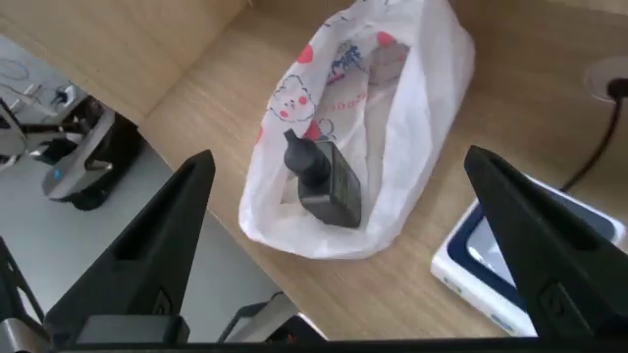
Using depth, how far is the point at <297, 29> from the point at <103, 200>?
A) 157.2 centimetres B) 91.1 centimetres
A) 157.2 centimetres
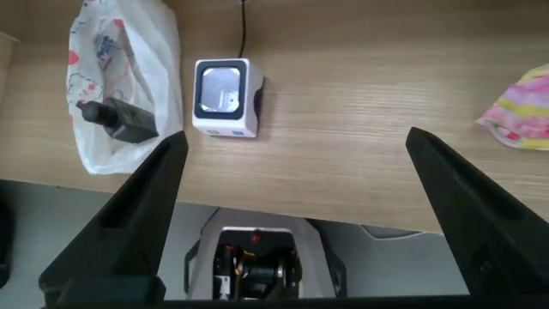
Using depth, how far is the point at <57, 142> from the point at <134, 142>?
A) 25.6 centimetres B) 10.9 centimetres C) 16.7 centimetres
A) 25.6 centimetres
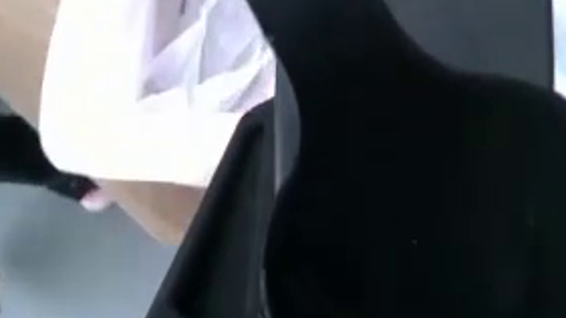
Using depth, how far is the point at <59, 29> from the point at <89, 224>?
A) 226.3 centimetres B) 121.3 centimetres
B) 121.3 centimetres
